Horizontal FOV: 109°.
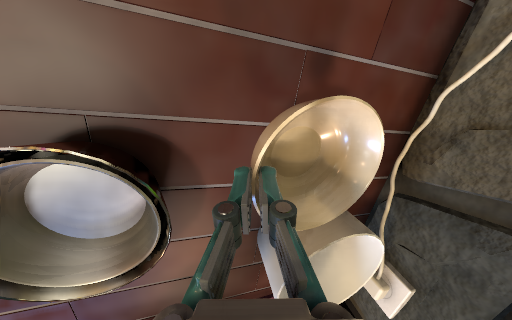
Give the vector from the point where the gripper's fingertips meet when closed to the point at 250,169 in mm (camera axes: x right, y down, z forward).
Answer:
(-4, -15, 3)

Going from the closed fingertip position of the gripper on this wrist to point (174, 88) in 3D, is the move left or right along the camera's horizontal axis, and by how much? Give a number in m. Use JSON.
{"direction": "left", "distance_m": 0.084}

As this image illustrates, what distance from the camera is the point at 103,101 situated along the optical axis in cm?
17.8

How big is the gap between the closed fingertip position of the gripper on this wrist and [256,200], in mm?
10

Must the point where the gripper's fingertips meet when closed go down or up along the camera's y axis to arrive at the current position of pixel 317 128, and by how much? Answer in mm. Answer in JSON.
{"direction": "up", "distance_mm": 53}

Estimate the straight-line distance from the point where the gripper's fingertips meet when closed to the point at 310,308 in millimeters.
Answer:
78

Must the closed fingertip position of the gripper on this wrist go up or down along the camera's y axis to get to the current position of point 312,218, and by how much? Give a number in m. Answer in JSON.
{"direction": "down", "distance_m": 0.036}

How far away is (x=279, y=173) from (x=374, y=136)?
91mm

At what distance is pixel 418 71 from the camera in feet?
0.91

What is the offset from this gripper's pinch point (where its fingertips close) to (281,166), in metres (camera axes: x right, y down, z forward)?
(0.027, -0.015, 0.055)

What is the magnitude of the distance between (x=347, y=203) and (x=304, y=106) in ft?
0.39

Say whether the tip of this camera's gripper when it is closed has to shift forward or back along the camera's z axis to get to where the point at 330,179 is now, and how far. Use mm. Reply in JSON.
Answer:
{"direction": "forward", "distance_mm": 67}

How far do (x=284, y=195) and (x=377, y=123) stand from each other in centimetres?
10.6

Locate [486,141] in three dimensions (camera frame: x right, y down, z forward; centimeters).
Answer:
(28.9, -2.3, 23.1)

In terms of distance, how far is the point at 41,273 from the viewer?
18.7 centimetres

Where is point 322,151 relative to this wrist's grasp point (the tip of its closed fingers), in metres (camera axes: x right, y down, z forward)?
(0.071, -0.031, 0.062)

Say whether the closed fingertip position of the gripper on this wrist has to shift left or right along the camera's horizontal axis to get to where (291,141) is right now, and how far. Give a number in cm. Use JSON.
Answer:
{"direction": "right", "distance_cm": 3.5}

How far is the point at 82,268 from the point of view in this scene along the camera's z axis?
205 millimetres

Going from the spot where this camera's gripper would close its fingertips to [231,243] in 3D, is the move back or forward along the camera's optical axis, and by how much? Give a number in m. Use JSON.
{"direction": "back", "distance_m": 0.042}

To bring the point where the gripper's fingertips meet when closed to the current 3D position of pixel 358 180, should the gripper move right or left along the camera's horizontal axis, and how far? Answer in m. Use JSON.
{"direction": "right", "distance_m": 0.102}
